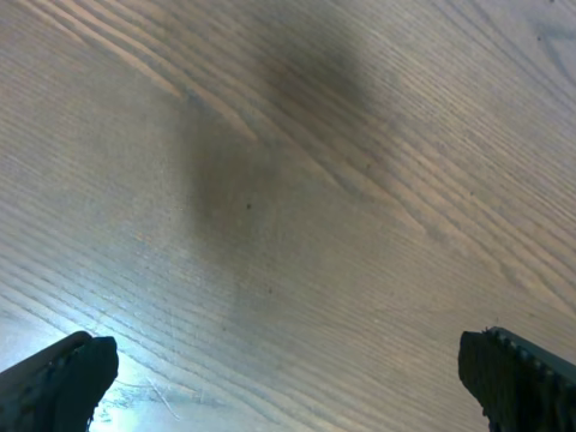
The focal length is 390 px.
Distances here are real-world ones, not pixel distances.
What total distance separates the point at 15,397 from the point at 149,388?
8.61 inches

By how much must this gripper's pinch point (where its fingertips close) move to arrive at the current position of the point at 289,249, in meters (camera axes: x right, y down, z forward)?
(0.002, -0.009, 0.201)

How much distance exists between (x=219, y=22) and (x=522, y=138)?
0.966 ft

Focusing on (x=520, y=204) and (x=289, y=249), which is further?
(x=520, y=204)

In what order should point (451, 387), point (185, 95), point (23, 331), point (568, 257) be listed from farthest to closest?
point (568, 257), point (451, 387), point (185, 95), point (23, 331)

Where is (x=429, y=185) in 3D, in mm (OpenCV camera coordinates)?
(121, -26, 334)

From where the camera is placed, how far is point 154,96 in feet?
0.925

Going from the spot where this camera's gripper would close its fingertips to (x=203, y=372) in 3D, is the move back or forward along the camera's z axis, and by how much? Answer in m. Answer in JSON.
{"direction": "forward", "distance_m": 0.176}

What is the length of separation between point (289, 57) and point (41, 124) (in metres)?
0.188

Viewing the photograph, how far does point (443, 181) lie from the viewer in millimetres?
339

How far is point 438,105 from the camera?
345mm

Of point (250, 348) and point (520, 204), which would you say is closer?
point (250, 348)

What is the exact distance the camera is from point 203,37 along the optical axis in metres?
0.297

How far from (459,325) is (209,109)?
10.60 inches

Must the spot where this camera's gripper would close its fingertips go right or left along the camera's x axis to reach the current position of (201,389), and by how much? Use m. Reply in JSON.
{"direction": "left", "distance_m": 0.060}

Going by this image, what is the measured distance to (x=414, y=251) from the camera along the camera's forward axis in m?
0.324

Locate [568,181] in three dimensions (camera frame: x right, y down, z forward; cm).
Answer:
(27.4, -3.3, 37.6)

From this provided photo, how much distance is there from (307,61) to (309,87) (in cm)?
2.1

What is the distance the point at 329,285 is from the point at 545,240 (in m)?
0.220

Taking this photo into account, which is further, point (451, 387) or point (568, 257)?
point (568, 257)

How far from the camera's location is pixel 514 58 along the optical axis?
37.4 cm

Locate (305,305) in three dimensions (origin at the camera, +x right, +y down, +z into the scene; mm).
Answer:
(13, 68, 295)

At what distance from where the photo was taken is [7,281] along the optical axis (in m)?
0.246

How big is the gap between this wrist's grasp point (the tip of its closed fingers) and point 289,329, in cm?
20.1

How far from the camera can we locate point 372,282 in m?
0.311

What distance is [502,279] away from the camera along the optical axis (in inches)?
13.55

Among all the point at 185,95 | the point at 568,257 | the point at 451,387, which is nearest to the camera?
the point at 185,95
